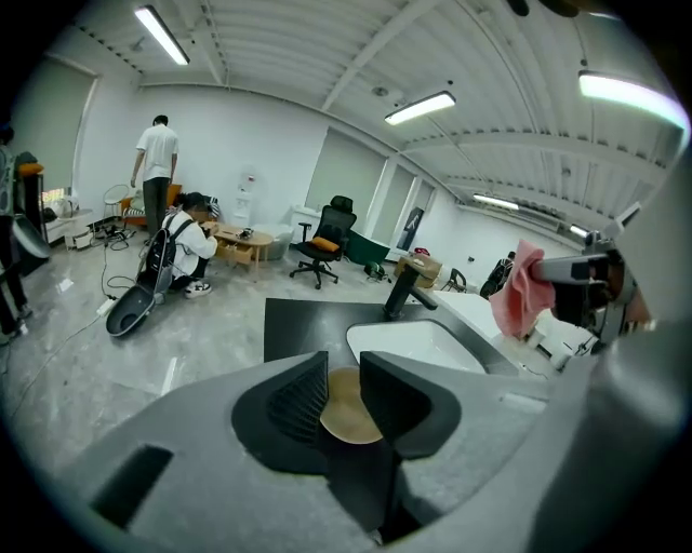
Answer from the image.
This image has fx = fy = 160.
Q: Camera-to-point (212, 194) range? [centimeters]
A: 225
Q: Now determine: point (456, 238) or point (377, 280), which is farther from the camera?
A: point (456, 238)
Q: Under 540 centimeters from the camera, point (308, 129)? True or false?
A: true
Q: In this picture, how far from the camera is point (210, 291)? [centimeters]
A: 128
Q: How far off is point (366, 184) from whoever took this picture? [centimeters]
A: 351
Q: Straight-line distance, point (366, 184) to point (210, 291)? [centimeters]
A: 359
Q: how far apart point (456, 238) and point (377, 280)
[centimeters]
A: 369
